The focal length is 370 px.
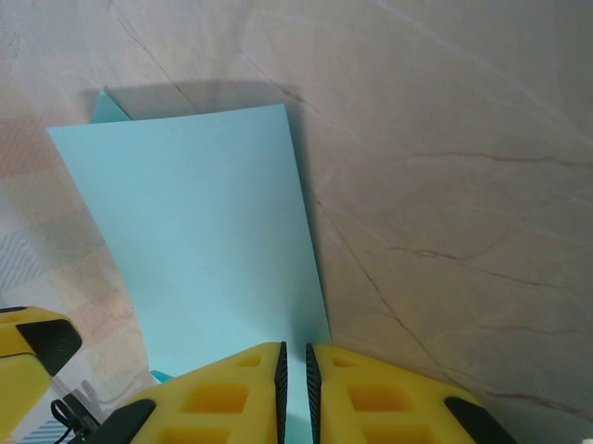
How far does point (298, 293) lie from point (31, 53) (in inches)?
5.24

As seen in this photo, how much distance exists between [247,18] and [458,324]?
66mm

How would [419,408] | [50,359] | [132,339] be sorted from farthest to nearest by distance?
[132,339] → [50,359] → [419,408]

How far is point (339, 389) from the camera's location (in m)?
0.065

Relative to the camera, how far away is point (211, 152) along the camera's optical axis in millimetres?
85

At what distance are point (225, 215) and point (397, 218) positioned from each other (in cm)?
4.5

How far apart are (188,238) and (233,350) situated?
0.133 ft

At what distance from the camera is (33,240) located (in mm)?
255

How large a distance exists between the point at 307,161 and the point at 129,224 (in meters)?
0.088

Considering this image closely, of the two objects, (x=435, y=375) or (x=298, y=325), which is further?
(x=298, y=325)

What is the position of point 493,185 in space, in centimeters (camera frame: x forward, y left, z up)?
(5.1, -2.8, 0.5)

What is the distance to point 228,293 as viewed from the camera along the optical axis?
106 millimetres

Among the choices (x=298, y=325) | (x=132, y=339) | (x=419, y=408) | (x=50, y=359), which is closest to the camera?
(x=419, y=408)

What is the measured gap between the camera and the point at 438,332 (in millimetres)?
66

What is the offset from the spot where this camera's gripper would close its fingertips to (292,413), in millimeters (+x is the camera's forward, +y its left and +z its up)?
(18, 1, -23)

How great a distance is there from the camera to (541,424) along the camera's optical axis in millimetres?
60

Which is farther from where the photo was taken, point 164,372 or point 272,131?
point 164,372

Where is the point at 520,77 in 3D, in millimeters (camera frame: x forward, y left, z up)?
(44, -28, 18)

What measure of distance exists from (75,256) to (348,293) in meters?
0.182

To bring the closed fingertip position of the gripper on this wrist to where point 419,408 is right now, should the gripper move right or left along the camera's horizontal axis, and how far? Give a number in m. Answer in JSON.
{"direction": "right", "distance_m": 0.020}

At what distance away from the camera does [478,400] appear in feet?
0.216

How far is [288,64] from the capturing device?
64 millimetres

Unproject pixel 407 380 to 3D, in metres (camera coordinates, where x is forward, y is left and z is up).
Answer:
(0.068, -0.022, -0.030)

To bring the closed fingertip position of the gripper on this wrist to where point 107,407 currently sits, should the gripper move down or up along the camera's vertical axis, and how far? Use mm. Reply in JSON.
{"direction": "down", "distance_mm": 138}

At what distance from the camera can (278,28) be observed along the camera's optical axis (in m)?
0.062

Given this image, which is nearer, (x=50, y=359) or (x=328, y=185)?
(x=328, y=185)

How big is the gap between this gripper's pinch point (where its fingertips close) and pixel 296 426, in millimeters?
34
